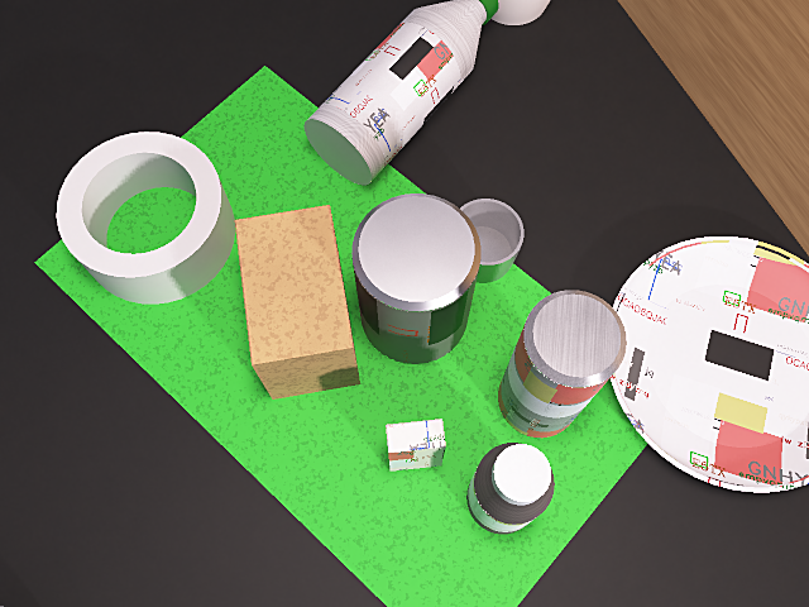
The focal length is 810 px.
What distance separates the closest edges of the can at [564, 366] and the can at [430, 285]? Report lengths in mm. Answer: 38
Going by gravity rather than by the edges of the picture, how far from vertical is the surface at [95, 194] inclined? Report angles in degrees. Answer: 0
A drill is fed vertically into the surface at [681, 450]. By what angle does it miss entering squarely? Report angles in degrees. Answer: 26
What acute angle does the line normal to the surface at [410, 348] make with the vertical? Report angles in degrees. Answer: 90
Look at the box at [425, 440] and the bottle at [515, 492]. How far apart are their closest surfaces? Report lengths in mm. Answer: 21
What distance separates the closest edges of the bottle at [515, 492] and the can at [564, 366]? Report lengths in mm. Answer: 21
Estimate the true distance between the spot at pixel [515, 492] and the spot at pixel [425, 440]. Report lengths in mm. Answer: 67
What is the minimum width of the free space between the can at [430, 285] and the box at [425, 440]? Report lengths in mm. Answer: 52
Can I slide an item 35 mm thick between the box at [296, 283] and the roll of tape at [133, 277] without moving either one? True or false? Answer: False
